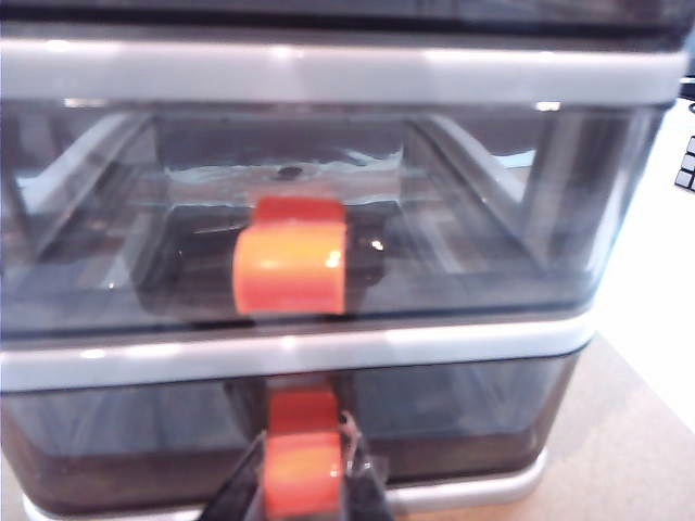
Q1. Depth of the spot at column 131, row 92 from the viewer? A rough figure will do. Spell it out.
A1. seventy-two millimetres

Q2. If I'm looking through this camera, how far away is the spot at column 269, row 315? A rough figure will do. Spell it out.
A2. eighty-eight millimetres

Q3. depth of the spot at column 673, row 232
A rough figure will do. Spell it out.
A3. five hundred six millimetres

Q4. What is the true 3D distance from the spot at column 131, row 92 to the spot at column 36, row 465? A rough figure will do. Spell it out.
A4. eighty-four millimetres

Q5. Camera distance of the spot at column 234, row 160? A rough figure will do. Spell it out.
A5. eighty-three millimetres

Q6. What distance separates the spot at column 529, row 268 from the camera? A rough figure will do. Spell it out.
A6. one hundred five millimetres

